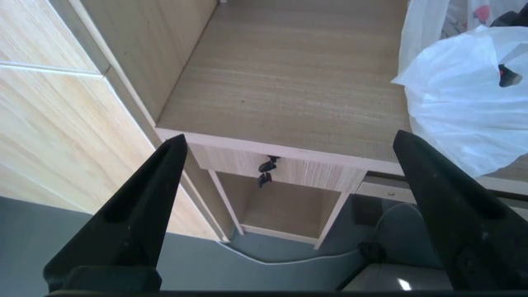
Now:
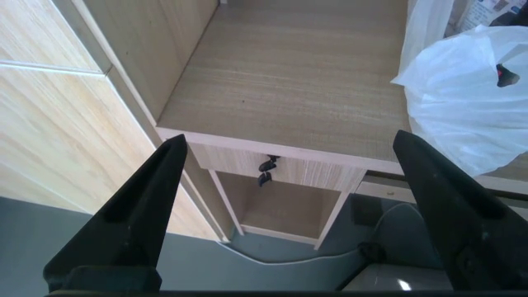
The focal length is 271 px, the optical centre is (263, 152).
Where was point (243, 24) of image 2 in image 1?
[243, 23]
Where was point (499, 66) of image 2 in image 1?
[501, 66]
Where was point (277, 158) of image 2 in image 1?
[277, 159]
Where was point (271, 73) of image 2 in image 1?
[270, 72]
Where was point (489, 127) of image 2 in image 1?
[491, 127]
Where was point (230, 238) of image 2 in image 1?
[230, 238]
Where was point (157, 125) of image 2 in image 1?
[157, 126]
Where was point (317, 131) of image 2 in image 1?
[317, 131]
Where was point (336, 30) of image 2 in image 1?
[336, 29]
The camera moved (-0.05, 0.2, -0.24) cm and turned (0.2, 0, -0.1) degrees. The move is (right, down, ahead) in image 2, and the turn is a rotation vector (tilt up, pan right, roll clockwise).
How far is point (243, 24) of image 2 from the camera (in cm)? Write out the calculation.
Same point in image 1: (243, 23)
Lens distortion: small
Without the rotation = (243, 23) rotated by (-0.2, 0, 0.1) degrees = (243, 24)
Shift in x = 243 - 243 = 0 px, too small to triangulate
Estimated depth: about 50.2 cm
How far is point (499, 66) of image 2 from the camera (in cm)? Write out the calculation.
Same point in image 1: (501, 66)
Lens distortion: small
Without the rotation = (501, 66) rotated by (-0.2, 0, 0.1) degrees = (501, 67)
Shift in x = 501 - 499 = 2 px, too small to triangulate
Estimated depth: about 26.1 cm
